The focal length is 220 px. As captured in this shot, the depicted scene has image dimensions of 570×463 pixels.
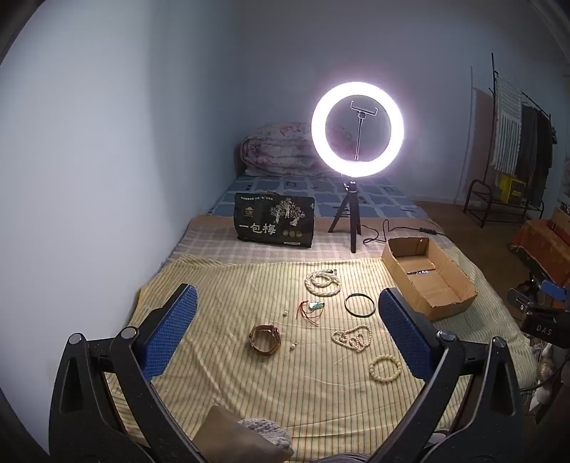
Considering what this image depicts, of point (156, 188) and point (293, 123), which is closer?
point (156, 188)

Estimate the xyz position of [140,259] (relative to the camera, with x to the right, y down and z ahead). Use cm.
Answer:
(-35.6, 8.5, 45.1)

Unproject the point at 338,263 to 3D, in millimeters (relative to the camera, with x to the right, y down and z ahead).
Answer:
(142, 102, 570)

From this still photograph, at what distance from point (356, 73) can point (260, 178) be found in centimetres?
121.5

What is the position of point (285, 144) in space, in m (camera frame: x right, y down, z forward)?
(-0.001, -0.484, 1.268)

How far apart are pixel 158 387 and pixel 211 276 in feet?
1.005

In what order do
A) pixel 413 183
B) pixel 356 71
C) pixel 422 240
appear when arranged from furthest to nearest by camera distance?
pixel 413 183 > pixel 356 71 > pixel 422 240

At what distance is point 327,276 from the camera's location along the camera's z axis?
20.74 inches

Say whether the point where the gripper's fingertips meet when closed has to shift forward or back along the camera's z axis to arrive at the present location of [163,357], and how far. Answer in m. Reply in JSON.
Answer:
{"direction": "back", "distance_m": 0.060}

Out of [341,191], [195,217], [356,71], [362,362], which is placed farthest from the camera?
[356,71]

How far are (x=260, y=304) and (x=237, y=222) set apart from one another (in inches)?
11.33

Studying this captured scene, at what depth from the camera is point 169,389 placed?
0.254 meters

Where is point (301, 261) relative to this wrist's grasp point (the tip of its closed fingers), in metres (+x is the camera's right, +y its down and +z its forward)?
(0.045, 0.065, 0.456)

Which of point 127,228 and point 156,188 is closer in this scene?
point 127,228

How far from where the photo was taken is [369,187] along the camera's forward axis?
1.227 metres

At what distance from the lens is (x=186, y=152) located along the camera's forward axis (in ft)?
2.221

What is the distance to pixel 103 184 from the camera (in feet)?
1.035

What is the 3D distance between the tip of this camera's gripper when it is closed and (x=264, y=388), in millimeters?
279

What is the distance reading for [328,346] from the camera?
35.5cm

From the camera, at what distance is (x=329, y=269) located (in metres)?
0.550

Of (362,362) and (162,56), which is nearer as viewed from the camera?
(362,362)

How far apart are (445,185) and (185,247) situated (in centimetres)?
238.2

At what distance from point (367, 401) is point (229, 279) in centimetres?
40.6

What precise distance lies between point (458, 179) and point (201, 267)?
2495mm

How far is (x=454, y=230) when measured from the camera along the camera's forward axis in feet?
4.657

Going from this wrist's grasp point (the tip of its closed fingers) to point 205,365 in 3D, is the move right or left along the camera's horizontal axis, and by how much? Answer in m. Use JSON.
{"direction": "left", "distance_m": 0.140}

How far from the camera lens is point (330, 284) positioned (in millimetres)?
508
